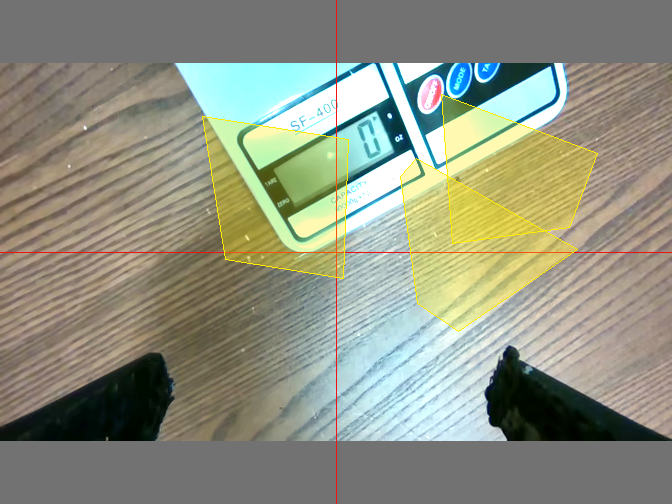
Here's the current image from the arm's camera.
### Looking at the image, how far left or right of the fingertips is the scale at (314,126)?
0.009 m to the left

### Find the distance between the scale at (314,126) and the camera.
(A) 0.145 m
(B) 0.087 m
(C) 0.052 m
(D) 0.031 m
(A) 0.145 m

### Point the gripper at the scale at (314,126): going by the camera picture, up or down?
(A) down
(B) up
(B) up

